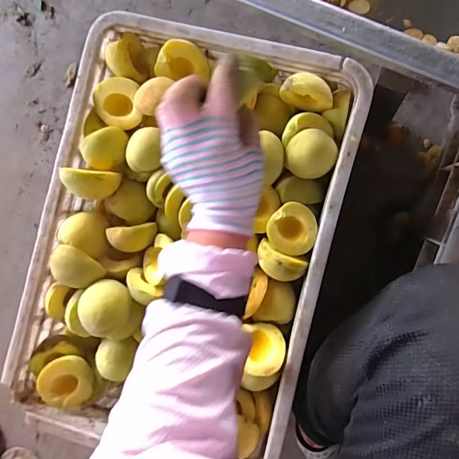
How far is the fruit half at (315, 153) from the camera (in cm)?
46.6
